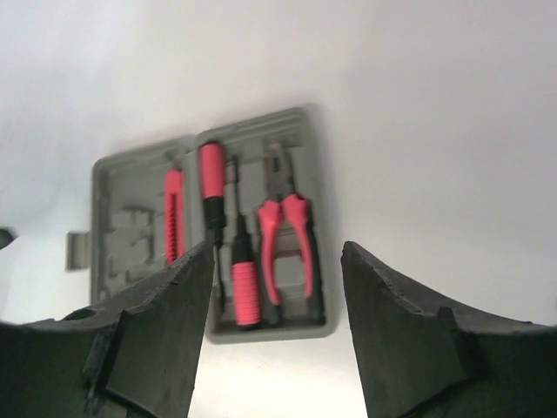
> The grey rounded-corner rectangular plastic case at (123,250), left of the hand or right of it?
Left
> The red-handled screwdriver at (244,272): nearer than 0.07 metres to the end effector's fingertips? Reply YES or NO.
NO
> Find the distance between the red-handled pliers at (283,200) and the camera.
0.302 metres
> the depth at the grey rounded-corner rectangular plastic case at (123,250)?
0.360 metres
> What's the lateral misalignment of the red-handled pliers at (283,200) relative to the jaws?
0.004 metres to the right
